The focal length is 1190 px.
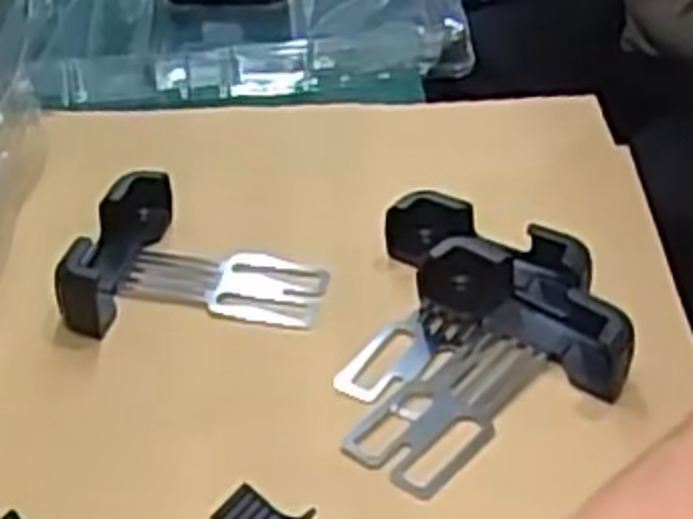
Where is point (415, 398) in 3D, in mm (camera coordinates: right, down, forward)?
(27, 57, 506)

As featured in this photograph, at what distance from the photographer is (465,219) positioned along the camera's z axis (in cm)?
56.8

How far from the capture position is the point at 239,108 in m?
0.708

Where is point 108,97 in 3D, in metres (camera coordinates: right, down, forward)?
(-0.150, -0.101, 0.731)

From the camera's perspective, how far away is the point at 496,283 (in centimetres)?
54.3

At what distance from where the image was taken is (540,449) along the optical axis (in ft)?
1.601

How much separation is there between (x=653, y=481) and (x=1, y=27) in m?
0.591

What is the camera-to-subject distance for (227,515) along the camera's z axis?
0.452m

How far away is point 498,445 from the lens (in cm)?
48.8

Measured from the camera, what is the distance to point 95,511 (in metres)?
0.457

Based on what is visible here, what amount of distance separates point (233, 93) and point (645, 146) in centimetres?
40.1

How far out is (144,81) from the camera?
0.732m

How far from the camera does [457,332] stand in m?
0.543

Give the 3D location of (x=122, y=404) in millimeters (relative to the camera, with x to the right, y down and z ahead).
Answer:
(-96, 61, 507)

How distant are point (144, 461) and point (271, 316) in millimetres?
104

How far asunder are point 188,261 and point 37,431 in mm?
126

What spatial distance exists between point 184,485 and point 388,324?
0.415 feet

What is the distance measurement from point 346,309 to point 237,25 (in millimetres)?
339
